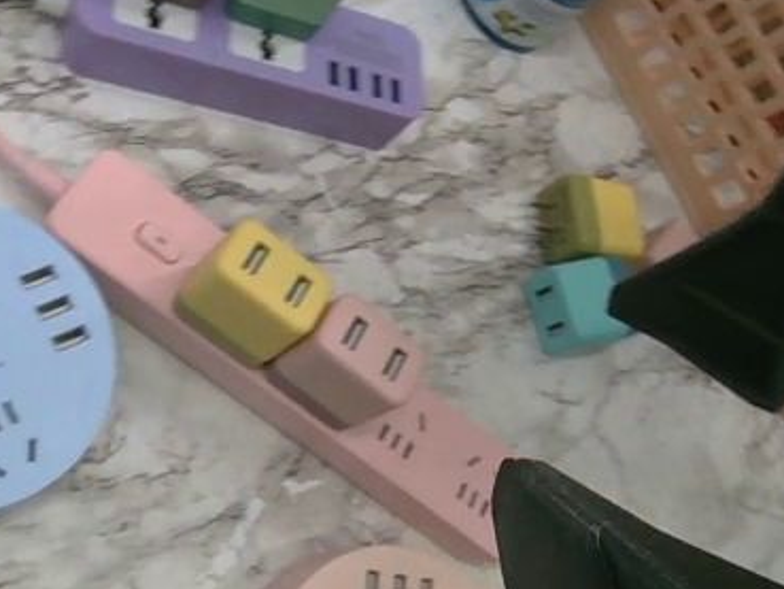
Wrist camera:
(1) Rotate this image 180 degrees: would the yellow plug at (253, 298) then appear lower than the purple power strip? Answer in JSON.
Solution: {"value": "no"}
(2) For a grab at the centre of this view, which way would the grab be too far relative to the yellow plug, left or right? Answer in JSON.
Solution: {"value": "right"}
(3) Sliding the yellow plug straight sideways out of the frame, which way is the shorter trip, left or right? Answer in JSON.
Solution: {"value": "left"}
(4) Would a line sliding down from the top of the photo reach the purple power strip before the yellow plug? Answer in JSON.
Solution: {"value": "yes"}
